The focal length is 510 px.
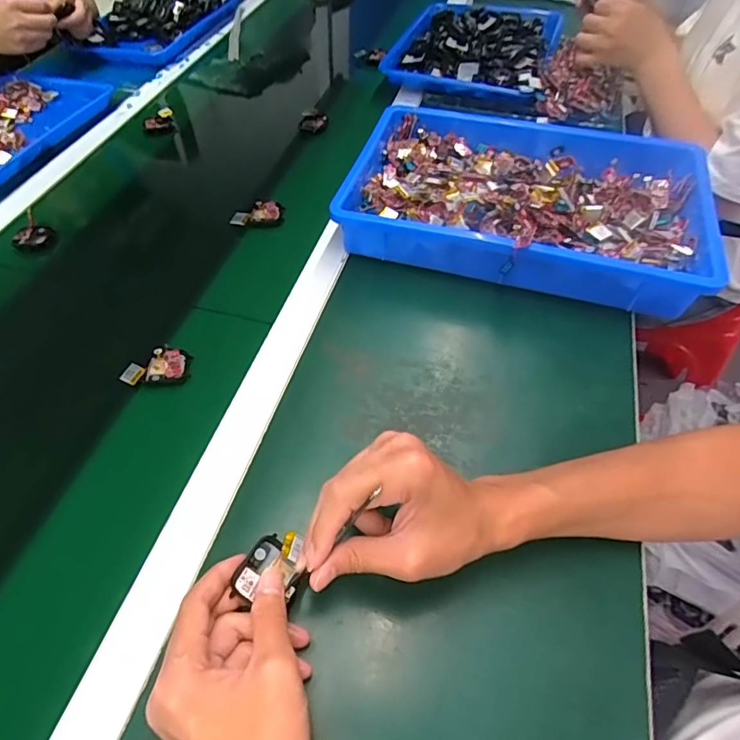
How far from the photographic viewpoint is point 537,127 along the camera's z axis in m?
0.630

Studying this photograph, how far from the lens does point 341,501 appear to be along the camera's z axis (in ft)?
0.982

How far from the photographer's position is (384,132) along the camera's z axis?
66.2 cm

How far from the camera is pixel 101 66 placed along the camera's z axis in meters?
0.874

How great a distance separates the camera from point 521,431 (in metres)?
0.453

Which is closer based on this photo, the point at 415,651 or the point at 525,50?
the point at 415,651

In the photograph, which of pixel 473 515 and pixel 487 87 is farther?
pixel 487 87

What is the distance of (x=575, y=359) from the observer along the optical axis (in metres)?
0.497

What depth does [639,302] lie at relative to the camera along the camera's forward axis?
51.1 cm

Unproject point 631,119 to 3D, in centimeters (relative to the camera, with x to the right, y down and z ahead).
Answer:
(46.2, -44.7, 93.5)

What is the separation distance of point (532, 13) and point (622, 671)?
103.9cm

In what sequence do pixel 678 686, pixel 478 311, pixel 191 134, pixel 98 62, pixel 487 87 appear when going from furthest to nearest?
pixel 191 134 → pixel 98 62 → pixel 487 87 → pixel 478 311 → pixel 678 686

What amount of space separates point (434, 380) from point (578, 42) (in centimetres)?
60.1

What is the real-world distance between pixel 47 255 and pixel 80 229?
2.497 ft

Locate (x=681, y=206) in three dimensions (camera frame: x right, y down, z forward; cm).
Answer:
(33.3, -17.7, 57.5)

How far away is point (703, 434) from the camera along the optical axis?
39.9 cm

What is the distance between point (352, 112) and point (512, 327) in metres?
0.514

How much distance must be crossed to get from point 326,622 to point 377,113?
0.750 metres

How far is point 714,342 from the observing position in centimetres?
99.6

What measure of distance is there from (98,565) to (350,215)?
0.404 metres

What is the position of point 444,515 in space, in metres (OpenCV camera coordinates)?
(0.044, 0.087, 0.316)

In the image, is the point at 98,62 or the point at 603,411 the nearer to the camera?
the point at 603,411

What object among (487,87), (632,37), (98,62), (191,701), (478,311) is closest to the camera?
(191,701)
